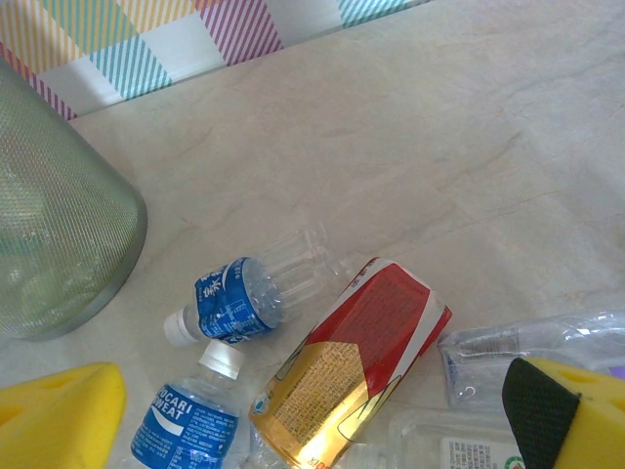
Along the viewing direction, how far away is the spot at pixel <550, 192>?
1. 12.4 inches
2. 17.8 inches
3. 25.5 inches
1

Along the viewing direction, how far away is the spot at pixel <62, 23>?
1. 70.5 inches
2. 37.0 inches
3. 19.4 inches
3

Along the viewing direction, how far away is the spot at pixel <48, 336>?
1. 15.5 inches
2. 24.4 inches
1

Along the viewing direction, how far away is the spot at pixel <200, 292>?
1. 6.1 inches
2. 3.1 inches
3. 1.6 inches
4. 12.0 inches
4

